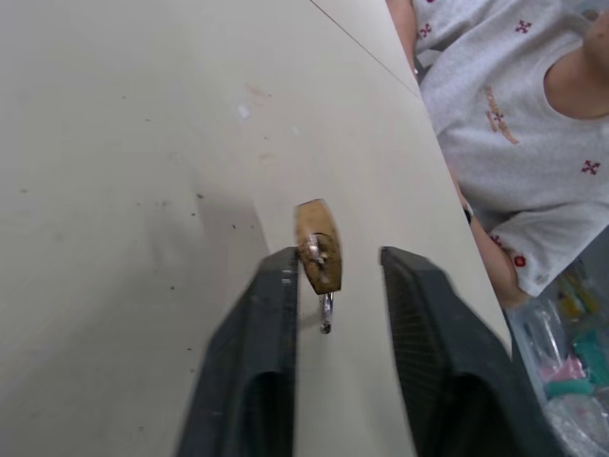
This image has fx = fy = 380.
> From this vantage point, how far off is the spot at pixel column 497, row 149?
67 cm.
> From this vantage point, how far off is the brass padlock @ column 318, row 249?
10 cm.
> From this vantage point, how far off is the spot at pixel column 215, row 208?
11 cm.
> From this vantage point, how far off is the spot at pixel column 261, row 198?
13 cm.
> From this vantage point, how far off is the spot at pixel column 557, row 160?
64 cm.
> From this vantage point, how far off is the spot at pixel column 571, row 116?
63 cm.
